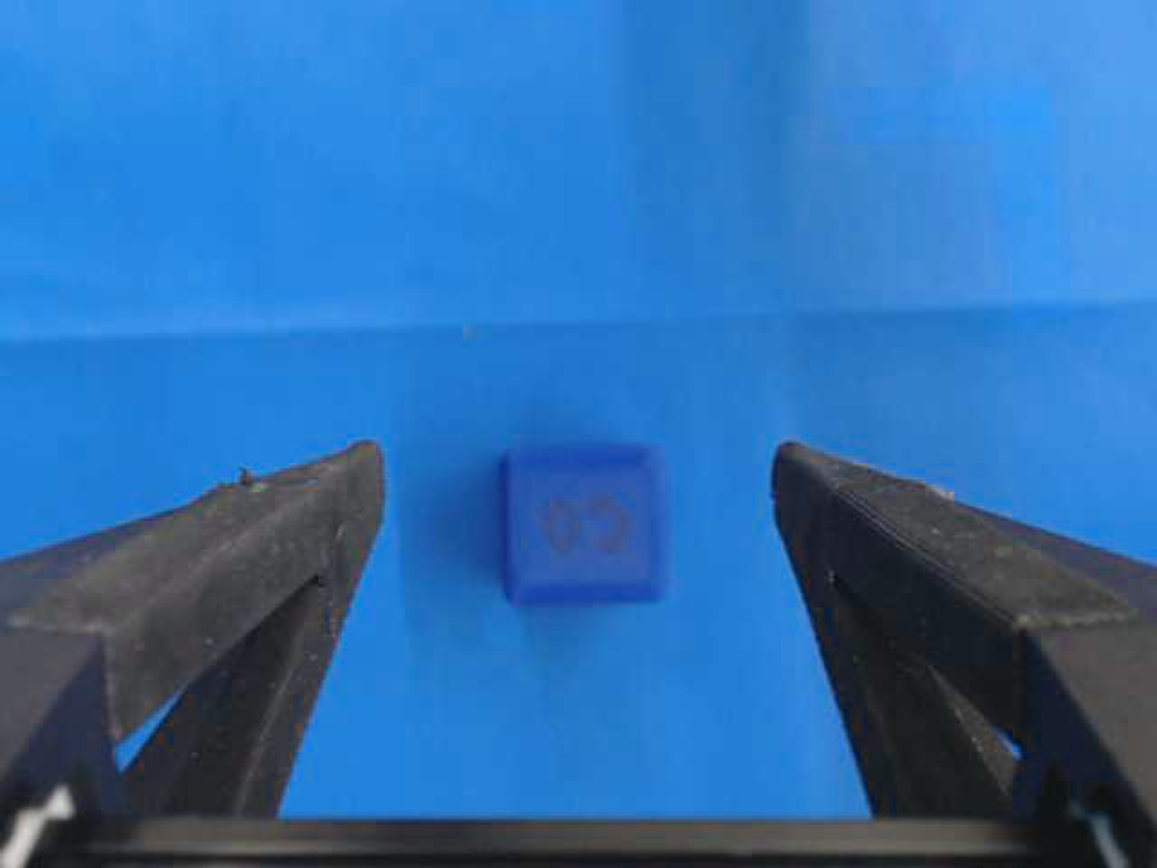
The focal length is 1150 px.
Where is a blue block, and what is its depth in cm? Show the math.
Pixel: (583, 521)
Endpoints: (506, 524), (665, 521)
Size in pixels = sqrt((665 - 506)**2 + (524 - 521)**2) = 159 px
Real size ~ 3.9 cm
Distance from the camera = focal length * real size / size in pixels = 1150 * 3.9 / 159 = 28.2 cm
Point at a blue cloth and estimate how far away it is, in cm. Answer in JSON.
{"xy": [579, 181], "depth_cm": 32.7}
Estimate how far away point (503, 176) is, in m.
0.326
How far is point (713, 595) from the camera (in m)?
0.325
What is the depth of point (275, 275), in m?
0.323
